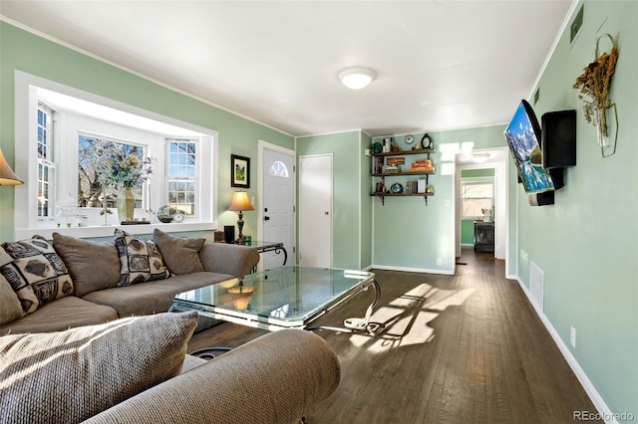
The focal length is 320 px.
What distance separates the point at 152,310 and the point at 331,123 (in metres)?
3.65

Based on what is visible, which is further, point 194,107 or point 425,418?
point 194,107

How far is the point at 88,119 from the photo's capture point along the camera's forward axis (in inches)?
128

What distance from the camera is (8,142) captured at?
91.1 inches

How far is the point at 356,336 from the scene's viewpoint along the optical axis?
2646 millimetres

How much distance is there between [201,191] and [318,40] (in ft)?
7.74

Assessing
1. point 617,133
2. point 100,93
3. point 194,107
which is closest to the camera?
point 617,133

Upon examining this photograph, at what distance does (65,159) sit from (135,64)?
1.16m

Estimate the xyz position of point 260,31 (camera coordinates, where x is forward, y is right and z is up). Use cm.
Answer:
(240, -44, 137)

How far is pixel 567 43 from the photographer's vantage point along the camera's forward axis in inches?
88.8

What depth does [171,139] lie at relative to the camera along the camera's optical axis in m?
3.98

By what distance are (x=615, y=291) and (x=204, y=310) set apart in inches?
83.8

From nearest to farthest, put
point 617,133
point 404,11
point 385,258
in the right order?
point 617,133
point 404,11
point 385,258

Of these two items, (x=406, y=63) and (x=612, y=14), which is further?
(x=406, y=63)

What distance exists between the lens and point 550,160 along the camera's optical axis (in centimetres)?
211

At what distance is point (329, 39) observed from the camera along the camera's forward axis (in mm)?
2484

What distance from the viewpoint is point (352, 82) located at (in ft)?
10.2

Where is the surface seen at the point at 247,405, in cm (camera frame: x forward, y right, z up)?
(69, -16, -42)

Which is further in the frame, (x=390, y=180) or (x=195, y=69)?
(x=390, y=180)

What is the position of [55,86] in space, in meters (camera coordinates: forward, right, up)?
(2.54, -2.11, 1.01)

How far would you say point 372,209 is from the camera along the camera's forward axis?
574 centimetres

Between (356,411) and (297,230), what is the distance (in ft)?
13.4

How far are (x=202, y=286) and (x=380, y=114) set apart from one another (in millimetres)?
3246
